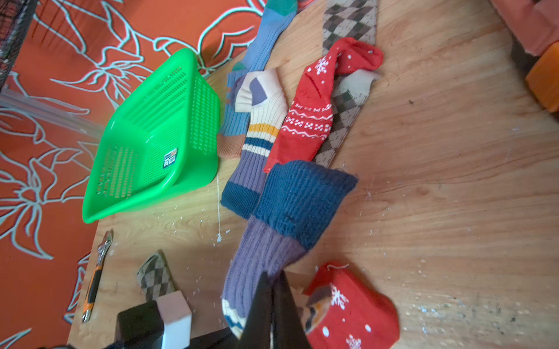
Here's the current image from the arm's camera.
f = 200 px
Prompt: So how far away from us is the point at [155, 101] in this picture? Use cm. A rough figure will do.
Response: About 47 centimeters from the camera.

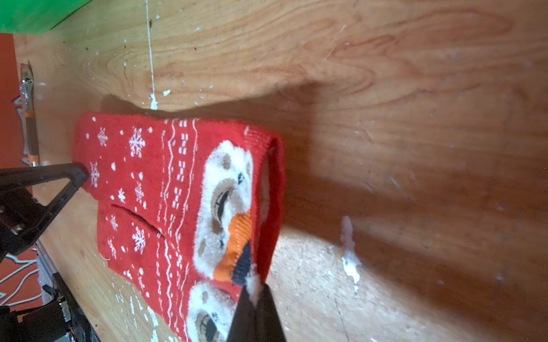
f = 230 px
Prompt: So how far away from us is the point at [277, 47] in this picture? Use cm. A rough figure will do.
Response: About 12 centimeters from the camera.

